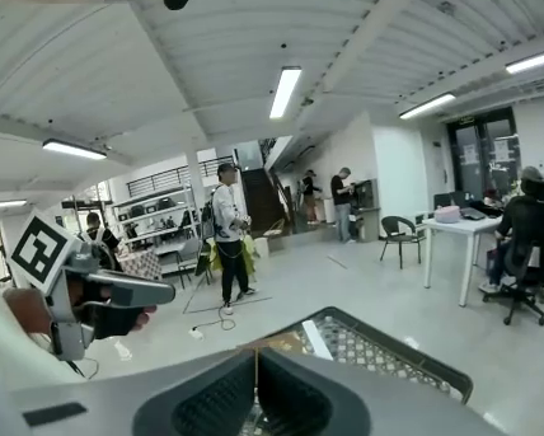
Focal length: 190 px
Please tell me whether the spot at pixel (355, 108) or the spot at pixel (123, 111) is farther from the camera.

the spot at pixel (355, 108)

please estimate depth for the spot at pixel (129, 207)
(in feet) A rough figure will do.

12 feet

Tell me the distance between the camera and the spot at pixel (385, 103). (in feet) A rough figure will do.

12 feet

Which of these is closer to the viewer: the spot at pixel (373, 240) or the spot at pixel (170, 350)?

the spot at pixel (170, 350)

